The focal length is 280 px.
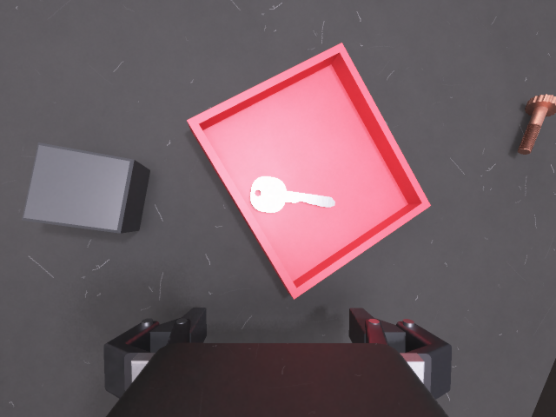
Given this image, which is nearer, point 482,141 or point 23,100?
point 23,100

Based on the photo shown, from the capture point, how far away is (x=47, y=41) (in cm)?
15.5

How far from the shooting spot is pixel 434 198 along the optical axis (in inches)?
7.83

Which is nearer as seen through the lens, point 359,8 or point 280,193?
point 280,193

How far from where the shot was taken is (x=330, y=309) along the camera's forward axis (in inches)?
7.13

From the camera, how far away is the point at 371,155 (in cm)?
18.7

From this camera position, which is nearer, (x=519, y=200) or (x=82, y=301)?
(x=82, y=301)

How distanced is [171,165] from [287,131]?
0.245ft

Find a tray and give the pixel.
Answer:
(316, 155)

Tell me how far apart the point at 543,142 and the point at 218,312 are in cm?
27.7

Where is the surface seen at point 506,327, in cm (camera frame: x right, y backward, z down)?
(17.1, -20.7, 8.9)

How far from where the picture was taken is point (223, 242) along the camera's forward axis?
0.556ft

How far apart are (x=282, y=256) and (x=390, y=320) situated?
0.290ft

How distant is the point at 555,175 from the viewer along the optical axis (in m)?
0.221

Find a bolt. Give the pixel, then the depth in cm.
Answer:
[538, 113], 20.5 cm

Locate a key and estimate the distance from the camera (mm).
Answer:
[279,195], 171 mm

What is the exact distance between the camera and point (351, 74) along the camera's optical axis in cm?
17.2

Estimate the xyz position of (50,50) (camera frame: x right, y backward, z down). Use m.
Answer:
(-0.128, -0.155, -0.089)

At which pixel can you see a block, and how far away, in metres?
(86,190), 0.127 metres

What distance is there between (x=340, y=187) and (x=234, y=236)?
76 millimetres

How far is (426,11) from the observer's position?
0.203 meters
